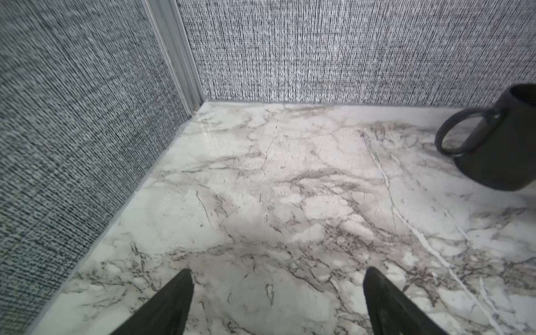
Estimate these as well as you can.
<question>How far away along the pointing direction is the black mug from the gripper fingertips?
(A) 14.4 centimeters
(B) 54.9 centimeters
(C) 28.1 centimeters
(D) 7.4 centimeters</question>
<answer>(A) 14.4 centimeters</answer>
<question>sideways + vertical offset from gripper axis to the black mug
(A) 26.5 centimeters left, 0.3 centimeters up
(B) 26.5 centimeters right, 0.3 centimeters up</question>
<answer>(B) 26.5 centimeters right, 0.3 centimeters up</answer>
